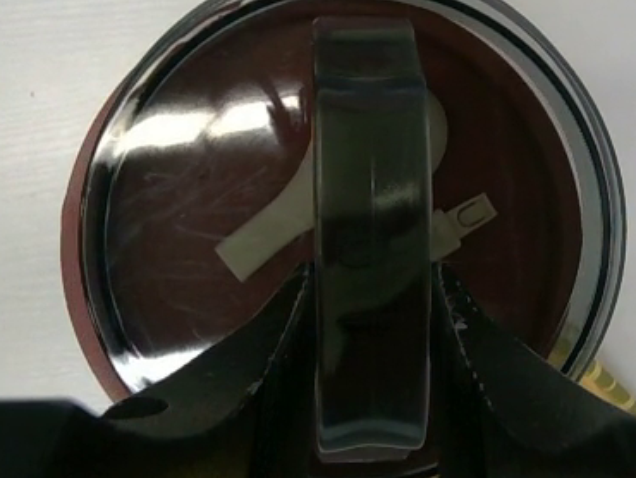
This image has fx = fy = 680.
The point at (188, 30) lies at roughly 167 mm from the camera.
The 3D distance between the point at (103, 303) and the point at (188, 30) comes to 73 mm.
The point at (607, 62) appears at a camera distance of 345 mm.
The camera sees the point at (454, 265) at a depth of 193 mm.
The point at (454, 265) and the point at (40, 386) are 257 mm apart.
